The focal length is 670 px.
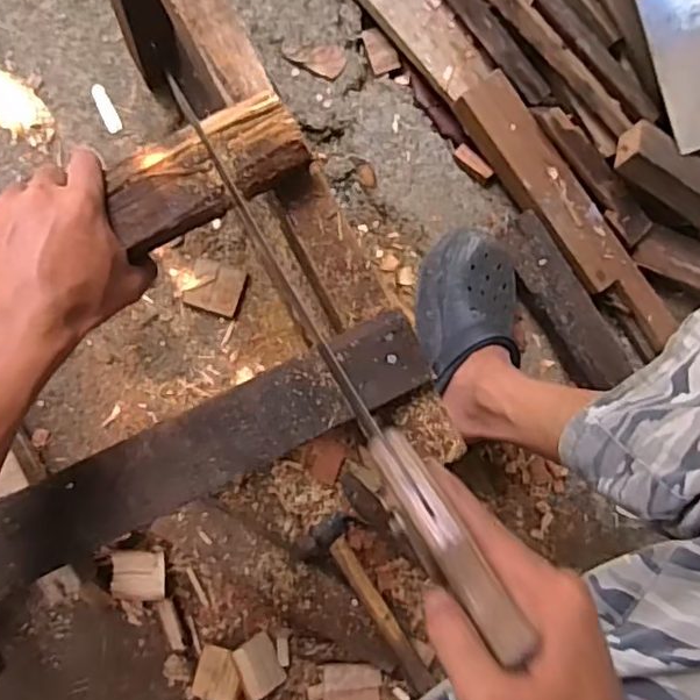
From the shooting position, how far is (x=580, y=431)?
0.57m

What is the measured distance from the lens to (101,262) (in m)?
0.41

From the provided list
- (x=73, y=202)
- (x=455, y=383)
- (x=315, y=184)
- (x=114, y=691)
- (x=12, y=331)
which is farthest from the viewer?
(x=114, y=691)

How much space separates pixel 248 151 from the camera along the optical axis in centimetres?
44.6

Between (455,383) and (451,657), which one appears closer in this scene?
(451,657)

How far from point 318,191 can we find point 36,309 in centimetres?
21.6

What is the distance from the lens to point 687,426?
0.49 m

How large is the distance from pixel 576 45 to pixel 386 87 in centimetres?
22.9

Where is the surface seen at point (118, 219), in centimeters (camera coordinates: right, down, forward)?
(-15.0, -8.4, 42.7)

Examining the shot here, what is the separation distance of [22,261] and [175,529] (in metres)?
0.44

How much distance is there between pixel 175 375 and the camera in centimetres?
81.2

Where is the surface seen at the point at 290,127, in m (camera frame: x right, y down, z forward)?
(-0.041, -0.149, 0.452)

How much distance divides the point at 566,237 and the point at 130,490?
608mm

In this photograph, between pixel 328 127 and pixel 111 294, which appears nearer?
pixel 111 294

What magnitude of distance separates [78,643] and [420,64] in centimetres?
81.9

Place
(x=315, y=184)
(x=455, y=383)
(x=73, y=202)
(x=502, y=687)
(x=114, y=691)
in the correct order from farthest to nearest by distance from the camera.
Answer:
(x=114, y=691), (x=455, y=383), (x=315, y=184), (x=73, y=202), (x=502, y=687)

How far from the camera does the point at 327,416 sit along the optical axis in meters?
0.46

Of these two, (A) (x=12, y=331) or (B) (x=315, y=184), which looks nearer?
(A) (x=12, y=331)

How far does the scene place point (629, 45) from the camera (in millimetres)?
860

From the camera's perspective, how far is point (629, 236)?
0.83 m

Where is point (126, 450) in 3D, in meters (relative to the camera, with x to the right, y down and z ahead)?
(-0.150, 0.067, 0.438)

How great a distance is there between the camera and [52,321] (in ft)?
1.24

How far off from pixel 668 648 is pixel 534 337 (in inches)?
19.47
